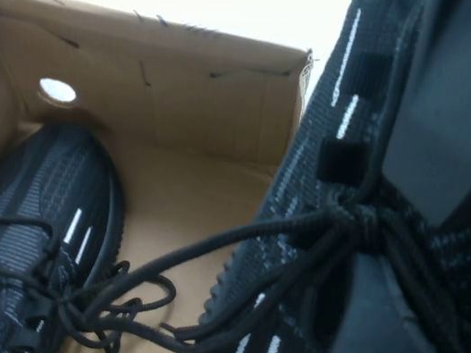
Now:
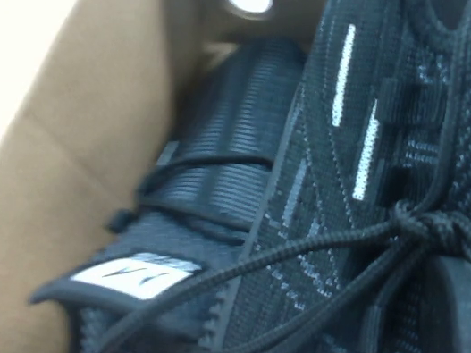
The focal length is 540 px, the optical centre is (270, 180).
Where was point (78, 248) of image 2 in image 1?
out of view
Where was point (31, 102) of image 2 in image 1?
out of view
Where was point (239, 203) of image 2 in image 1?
[16, 256]
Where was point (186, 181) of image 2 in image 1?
out of view
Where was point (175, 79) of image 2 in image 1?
out of view
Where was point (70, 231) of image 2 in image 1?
out of view
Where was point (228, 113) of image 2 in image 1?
[22, 183]
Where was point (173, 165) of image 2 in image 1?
out of view
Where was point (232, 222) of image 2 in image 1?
[6, 270]
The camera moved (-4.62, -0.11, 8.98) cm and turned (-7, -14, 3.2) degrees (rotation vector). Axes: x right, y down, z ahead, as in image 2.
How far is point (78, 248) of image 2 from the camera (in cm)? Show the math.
In image 1: out of view, so can't triangulate
Estimated depth: about 24.5 cm
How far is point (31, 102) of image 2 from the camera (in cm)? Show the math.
In image 1: out of view, so can't triangulate
Estimated depth: about 20.3 cm
